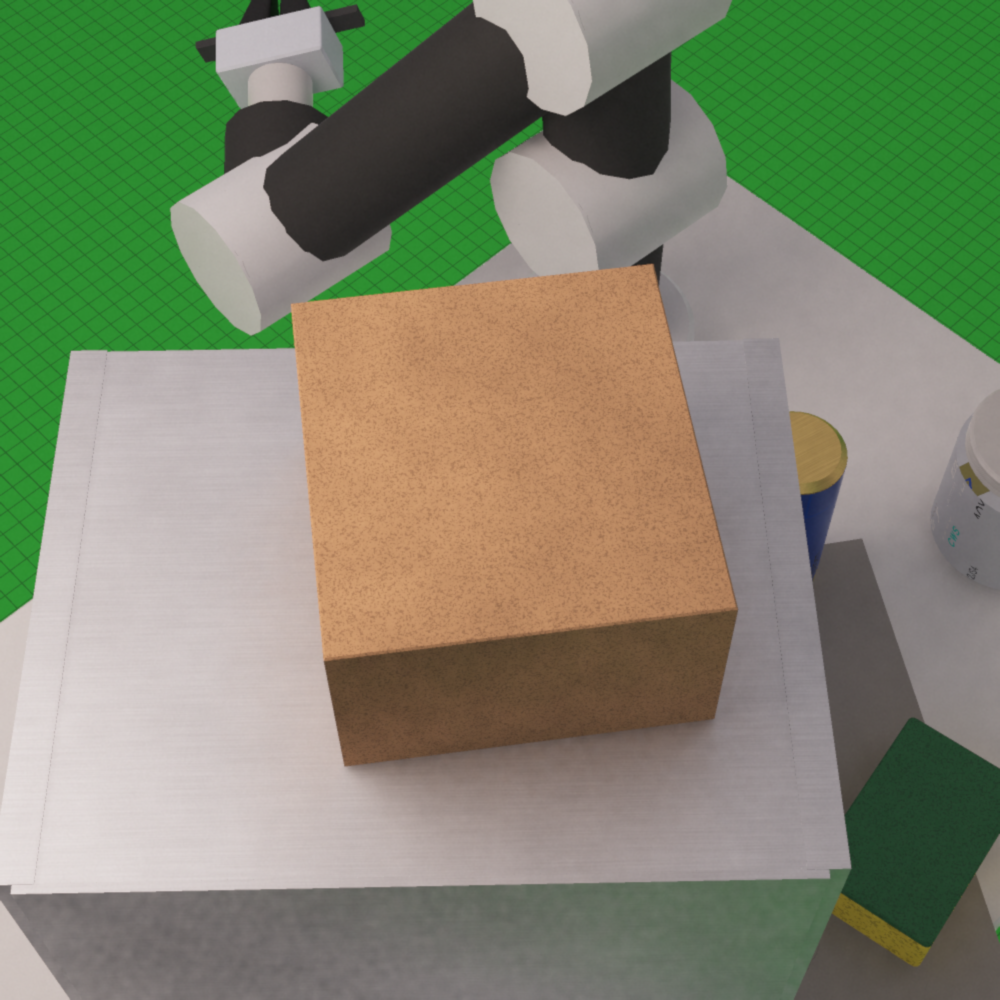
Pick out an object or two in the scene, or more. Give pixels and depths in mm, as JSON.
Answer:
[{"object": "sponge", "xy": [917, 839], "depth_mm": 882}]

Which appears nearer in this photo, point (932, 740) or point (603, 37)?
point (603, 37)

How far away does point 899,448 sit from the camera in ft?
3.490

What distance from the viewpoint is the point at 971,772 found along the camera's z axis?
2.959ft

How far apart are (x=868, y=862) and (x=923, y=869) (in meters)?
0.028

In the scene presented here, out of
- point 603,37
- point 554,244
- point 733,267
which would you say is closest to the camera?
point 603,37

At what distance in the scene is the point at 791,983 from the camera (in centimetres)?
76.5

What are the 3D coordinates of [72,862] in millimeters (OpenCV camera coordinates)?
(-163, 138, 654)

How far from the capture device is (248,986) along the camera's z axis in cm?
74.4

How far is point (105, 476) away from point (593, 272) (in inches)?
9.15

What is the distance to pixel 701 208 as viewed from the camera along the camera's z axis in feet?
3.193

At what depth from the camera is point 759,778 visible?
671 mm

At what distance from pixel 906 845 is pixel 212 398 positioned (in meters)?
0.418

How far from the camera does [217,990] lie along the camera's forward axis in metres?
0.748

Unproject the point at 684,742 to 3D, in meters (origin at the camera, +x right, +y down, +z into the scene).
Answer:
(0.073, 0.096, 0.680)

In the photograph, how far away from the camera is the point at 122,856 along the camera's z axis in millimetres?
655

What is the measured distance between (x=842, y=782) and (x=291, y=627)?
371mm

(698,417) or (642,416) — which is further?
(698,417)
